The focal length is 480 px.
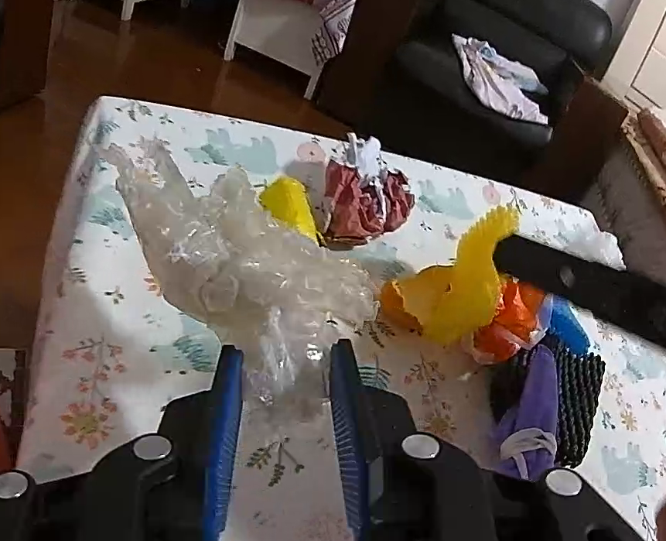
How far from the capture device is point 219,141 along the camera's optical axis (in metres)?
0.333

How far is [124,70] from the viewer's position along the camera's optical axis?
53.71 inches

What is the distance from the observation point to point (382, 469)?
77 mm

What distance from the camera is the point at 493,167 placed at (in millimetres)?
1386

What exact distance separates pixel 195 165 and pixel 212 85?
1.327 m

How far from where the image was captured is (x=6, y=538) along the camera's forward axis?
49 millimetres

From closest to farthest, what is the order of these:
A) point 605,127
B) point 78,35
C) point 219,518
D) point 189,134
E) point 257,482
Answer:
1. point 219,518
2. point 257,482
3. point 189,134
4. point 605,127
5. point 78,35

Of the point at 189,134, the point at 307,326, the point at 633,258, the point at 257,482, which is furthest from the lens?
the point at 633,258

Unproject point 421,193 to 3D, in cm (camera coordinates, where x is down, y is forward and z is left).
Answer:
(-6.5, 40.1, -7.6)

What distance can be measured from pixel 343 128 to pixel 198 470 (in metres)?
1.567

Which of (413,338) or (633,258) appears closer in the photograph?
(413,338)

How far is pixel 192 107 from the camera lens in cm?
134.0

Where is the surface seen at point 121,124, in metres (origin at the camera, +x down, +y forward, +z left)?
(-0.101, 0.300, 0.147)

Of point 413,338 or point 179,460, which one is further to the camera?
point 413,338

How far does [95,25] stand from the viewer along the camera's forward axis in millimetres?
1547

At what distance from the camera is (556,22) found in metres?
1.539

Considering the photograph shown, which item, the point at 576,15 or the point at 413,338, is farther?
the point at 576,15

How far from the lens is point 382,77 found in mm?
1402

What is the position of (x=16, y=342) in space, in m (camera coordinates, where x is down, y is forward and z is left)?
(0.127, 0.642, 0.506)

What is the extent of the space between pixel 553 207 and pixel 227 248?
1.454ft

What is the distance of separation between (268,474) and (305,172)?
0.229 metres

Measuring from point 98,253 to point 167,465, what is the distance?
0.182m

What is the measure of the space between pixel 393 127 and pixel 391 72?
18.1cm
